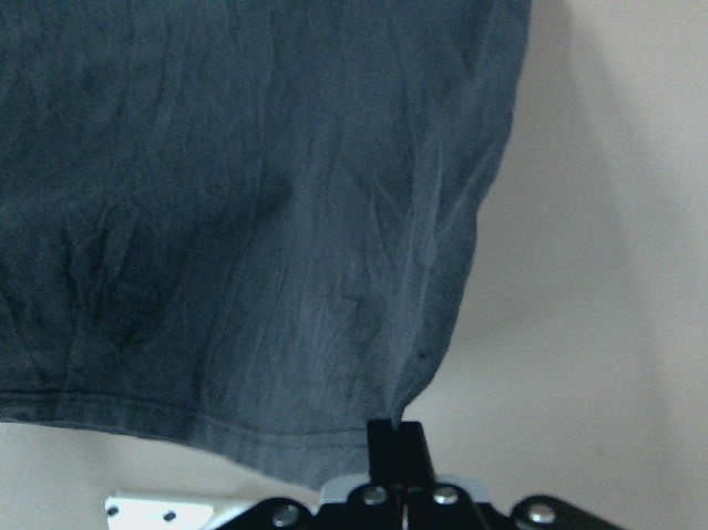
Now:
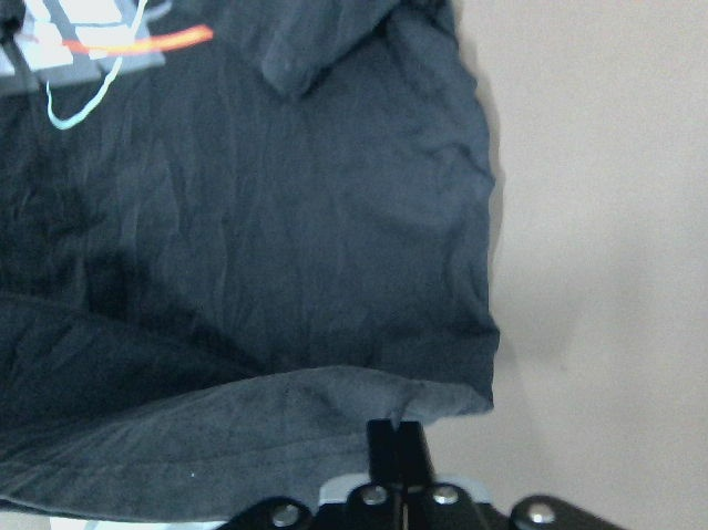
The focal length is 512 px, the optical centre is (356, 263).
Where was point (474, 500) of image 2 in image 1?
on the gripper
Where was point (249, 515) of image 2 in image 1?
on the gripper
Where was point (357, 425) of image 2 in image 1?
hidden
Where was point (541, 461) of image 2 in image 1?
hidden
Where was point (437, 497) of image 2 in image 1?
on the gripper
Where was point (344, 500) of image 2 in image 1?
on the gripper
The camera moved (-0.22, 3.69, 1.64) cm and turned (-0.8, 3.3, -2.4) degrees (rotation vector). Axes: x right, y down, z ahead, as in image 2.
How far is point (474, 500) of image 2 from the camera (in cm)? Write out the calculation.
In image 1: it moves with the camera, so can't triangulate
Depth ≈ 10.9 cm
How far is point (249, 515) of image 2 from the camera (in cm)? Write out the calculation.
In image 1: it moves with the camera, so can't triangulate
Depth ≈ 10.0 cm
